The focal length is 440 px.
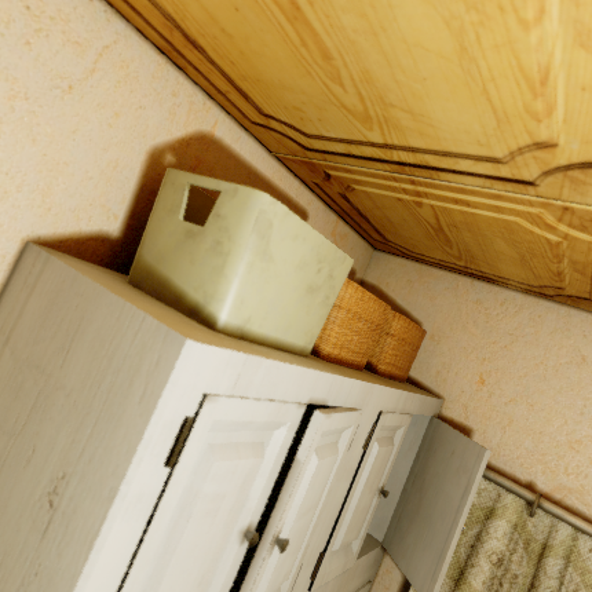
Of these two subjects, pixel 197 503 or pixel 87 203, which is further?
pixel 87 203

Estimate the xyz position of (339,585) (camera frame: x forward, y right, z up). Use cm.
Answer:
(129, 11, -78)

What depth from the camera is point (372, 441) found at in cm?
112

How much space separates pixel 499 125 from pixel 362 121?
9.6 inches

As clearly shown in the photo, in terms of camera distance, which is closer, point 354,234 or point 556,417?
point 556,417

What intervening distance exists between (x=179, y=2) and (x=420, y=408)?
4.03 ft

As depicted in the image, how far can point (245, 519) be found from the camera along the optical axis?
751 millimetres

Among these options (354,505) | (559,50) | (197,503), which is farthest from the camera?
(354,505)

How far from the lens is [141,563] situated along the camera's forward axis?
22.3 inches

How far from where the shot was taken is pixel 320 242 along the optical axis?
2.72ft

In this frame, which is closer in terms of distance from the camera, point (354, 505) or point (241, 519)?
point (241, 519)

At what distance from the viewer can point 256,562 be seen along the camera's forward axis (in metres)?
0.77

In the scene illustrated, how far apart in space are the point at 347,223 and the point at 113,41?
41.5 inches

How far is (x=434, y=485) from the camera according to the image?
1427 mm

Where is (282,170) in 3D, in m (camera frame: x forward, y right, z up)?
(1.26, -0.04, 0.37)

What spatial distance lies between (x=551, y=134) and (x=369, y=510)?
106 cm

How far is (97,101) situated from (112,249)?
0.30 meters

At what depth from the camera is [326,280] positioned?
0.89 m

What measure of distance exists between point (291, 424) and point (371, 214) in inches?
32.7

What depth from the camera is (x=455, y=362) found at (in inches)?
64.9

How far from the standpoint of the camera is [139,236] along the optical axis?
3.14ft

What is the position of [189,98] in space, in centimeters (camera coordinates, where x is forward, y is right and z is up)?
(93, -24, 44)

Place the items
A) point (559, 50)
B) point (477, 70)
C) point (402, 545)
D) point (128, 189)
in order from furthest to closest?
point (402, 545) → point (128, 189) → point (477, 70) → point (559, 50)
